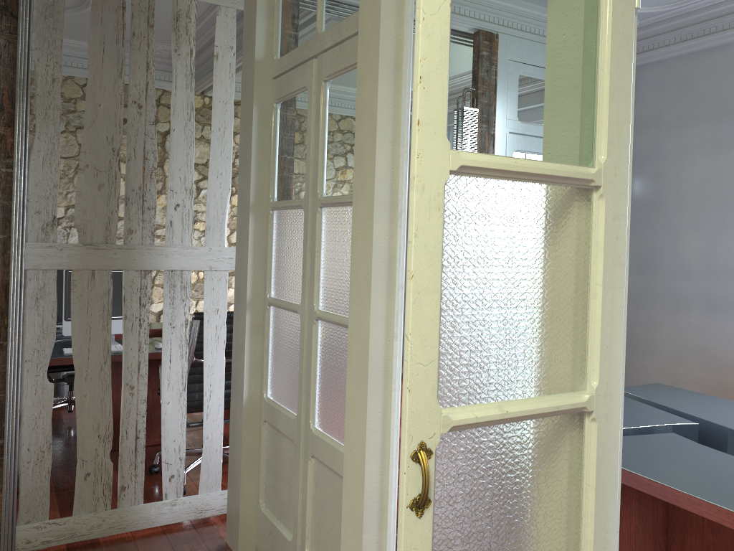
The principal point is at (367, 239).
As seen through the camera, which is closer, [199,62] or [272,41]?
[272,41]

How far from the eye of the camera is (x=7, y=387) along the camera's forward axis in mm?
2754

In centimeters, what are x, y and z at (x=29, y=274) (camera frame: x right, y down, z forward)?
(-150, 15, 281)

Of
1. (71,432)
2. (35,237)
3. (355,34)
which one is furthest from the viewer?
(71,432)

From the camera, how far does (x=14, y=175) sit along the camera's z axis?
9.03 ft

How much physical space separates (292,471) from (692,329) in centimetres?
294

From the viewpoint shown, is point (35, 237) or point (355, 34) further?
point (35, 237)

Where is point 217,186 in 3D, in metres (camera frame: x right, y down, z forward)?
(-0.76, -0.27, 3.22)

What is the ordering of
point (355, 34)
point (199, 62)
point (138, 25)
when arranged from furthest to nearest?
point (199, 62) → point (138, 25) → point (355, 34)

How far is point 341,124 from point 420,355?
145cm

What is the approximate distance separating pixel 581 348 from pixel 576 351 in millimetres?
15

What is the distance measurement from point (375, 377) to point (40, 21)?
87.1 inches

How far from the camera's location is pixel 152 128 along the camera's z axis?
3.06m

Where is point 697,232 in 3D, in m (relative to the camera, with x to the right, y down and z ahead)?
(2.17, -0.05, 4.18)

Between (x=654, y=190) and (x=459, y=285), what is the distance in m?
3.89

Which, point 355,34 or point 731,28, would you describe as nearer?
point 355,34

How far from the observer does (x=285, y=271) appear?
273 centimetres

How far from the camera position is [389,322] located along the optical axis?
6.38 ft

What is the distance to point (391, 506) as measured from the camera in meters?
1.95

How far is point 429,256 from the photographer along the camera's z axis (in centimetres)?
102

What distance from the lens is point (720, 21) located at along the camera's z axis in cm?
398

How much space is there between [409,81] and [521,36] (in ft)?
2.80

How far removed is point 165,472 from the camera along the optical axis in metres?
3.12
